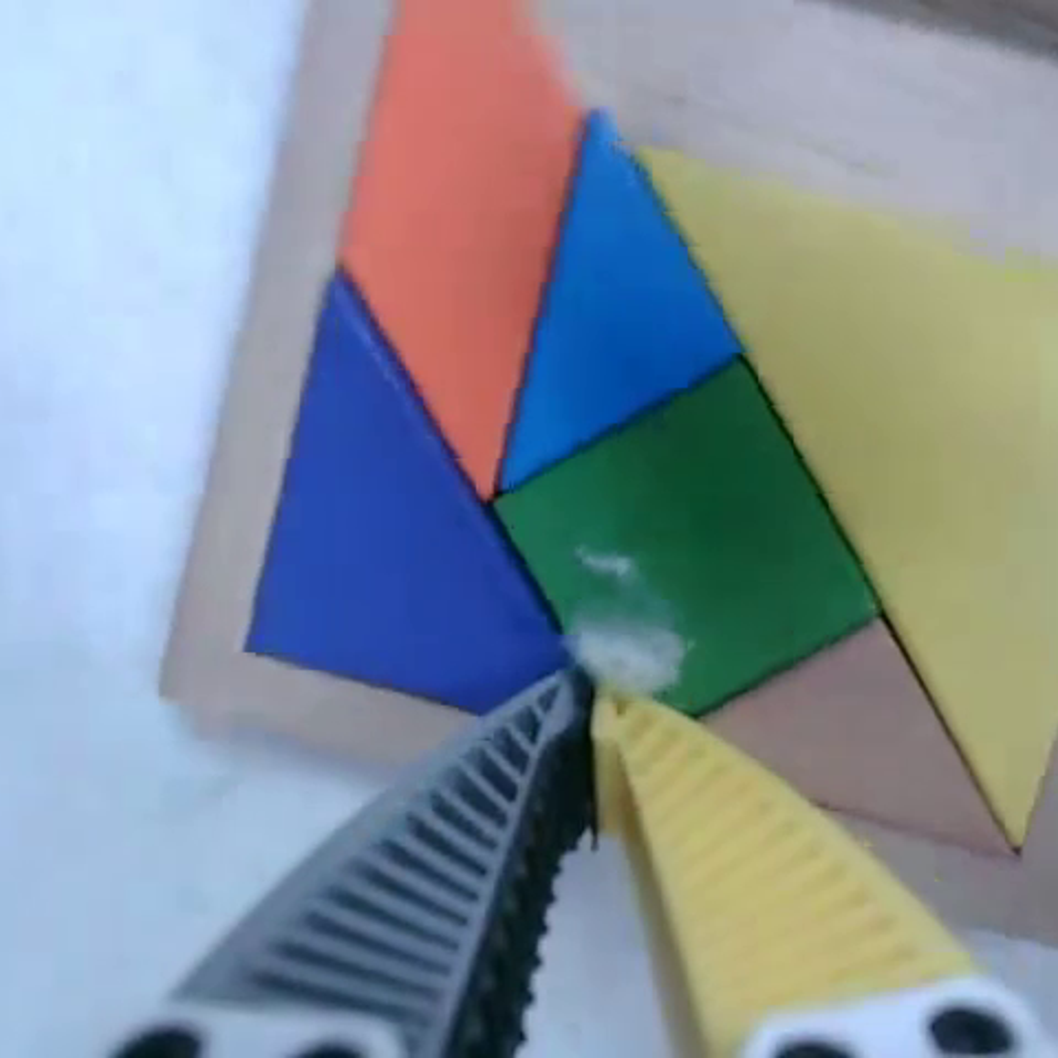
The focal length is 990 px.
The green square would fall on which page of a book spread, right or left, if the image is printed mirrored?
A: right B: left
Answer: B: left
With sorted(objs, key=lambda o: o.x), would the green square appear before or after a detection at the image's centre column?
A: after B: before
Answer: A: after
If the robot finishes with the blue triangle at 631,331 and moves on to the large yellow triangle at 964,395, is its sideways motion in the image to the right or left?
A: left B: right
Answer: B: right
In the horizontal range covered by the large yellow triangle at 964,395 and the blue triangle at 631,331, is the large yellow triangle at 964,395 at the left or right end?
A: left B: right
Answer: B: right
